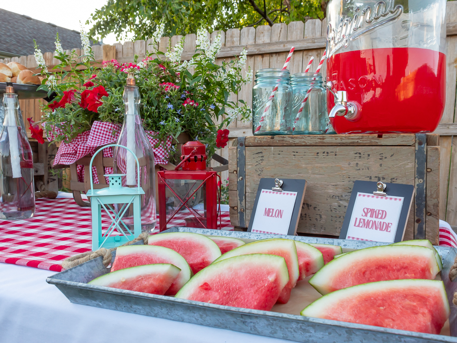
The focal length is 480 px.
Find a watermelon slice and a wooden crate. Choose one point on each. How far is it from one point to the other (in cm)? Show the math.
Watermelon slice: at (387, 305), depth ≈ 60.0 cm
Wooden crate: at (338, 175), depth ≈ 96.3 cm
Difference in the image plane ≈ 15.9 cm
Depth difference = 96.3 - 60.0 = 36.3 cm
Straight-line distance = √(difference in the image plane² + depth difference²) = √(15.9² + 36.3²) = 39.6 cm
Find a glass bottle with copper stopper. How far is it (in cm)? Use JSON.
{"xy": [143, 155], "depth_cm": 104.3}
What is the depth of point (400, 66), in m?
0.894
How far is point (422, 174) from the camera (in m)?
0.894
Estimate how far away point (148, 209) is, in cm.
104.6
